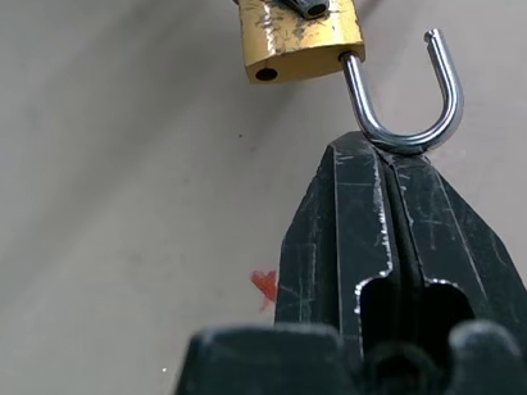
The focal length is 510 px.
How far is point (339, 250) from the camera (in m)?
0.065
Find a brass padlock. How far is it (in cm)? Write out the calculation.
Location: (286, 45)
Endpoints: (242, 35), (354, 10)
Span in pixels = √((354 − 242)² + (35 − 10)²) = 115 px
Actual span ≈ 2.4 cm
Depth = focal length × actual span / span in pixels = 510 × 2.4 / 115 = 10.6 cm
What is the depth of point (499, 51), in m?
0.247
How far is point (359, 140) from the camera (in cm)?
9.2
